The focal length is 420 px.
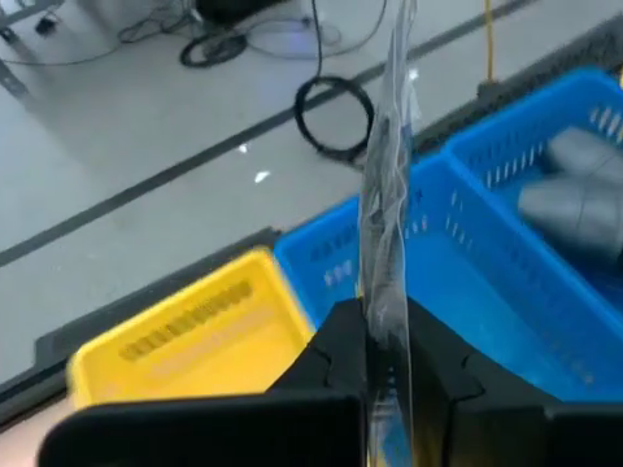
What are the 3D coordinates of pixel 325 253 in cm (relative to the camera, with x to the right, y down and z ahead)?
(0.8, 1.1, 23.8)

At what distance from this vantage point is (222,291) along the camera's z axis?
22.8 cm

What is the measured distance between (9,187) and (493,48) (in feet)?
6.626

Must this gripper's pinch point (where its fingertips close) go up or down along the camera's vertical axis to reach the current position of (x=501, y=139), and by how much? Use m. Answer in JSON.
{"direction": "up", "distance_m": 0.076}

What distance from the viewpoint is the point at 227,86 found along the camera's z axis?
1.834m

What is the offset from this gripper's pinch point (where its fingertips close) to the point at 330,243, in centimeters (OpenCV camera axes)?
(-0.7, -1.5, 12.6)

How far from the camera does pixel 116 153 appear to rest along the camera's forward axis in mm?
1762

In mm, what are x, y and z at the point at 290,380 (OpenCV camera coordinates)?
(-3, 23, 65)

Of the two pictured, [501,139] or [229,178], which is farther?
[229,178]

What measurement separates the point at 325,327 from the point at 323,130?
4.912 ft

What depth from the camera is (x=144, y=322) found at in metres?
0.219

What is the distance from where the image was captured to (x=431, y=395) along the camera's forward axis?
6.6cm

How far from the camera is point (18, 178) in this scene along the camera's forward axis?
5.941ft

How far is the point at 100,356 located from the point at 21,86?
8.315 ft

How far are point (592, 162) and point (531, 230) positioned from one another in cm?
5.9

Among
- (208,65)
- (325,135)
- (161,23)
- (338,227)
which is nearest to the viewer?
(338,227)

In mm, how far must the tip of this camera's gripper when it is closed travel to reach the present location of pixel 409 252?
160

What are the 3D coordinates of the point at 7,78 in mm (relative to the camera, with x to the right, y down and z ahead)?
(-1495, -764, 2163)

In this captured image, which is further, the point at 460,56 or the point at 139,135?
the point at 139,135

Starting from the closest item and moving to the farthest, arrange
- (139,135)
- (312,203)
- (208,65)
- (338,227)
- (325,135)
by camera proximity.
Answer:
(338,227)
(312,203)
(325,135)
(139,135)
(208,65)

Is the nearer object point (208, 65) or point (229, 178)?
point (229, 178)

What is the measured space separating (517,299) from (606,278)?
0.058 meters

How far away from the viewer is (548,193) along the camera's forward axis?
206 millimetres

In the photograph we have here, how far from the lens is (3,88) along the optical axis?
88.27 inches

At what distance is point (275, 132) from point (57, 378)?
1428mm

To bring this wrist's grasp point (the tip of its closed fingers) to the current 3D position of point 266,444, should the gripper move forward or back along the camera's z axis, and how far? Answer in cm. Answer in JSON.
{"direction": "back", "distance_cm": 7.2}

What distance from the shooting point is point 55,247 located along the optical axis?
5.077 feet
